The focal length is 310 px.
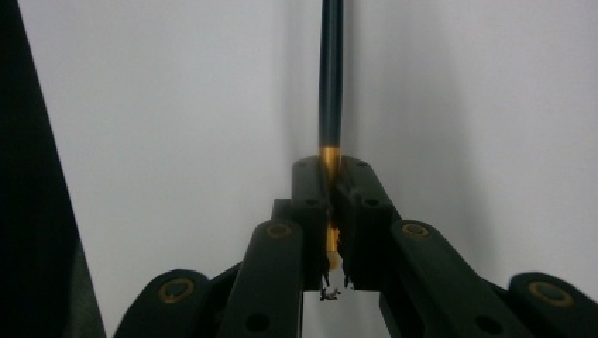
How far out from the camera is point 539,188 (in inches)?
5.49

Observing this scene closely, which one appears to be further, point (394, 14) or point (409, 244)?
point (394, 14)

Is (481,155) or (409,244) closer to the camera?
(409,244)

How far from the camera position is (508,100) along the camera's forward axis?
138mm

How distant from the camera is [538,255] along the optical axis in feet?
0.461

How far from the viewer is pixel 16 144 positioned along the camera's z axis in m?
0.131

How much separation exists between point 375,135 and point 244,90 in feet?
0.200

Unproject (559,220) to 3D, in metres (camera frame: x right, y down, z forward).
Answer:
(0.120, 0.024, 0.140)

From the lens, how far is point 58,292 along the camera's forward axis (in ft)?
0.454

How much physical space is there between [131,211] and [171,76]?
0.062m

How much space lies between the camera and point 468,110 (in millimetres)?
137

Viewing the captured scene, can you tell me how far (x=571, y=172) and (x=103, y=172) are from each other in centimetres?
21.1

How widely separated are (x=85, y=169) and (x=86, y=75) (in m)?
0.041

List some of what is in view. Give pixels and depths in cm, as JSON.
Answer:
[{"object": "dark shaft", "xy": [329, 69], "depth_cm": 9.1}]

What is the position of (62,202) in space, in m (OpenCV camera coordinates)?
(-0.105, 0.015, 0.136)

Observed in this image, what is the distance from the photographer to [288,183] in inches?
5.33

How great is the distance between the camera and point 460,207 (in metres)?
0.138
